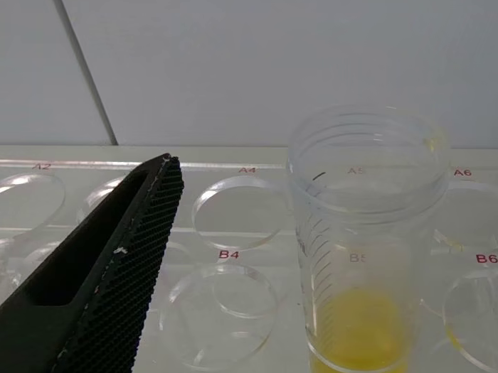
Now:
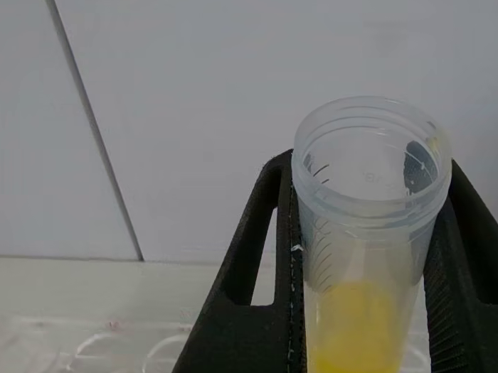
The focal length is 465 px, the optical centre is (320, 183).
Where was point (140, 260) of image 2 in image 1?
[113, 144]
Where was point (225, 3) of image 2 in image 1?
out of view
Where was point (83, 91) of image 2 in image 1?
out of view
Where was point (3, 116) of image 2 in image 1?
out of view
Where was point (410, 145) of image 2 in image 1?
moved
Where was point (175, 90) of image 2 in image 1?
out of view
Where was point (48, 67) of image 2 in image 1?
out of view
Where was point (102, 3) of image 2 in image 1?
out of view
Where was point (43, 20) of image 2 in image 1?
out of view
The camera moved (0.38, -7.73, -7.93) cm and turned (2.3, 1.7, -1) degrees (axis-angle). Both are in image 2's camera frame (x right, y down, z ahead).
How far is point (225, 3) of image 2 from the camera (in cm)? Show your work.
Match in image 1: out of view, so can't triangulate
Estimated depth ~ 22.8 cm
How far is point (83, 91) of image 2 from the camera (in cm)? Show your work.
Match in image 1: out of view, so can't triangulate
Estimated depth ~ 26.2 cm
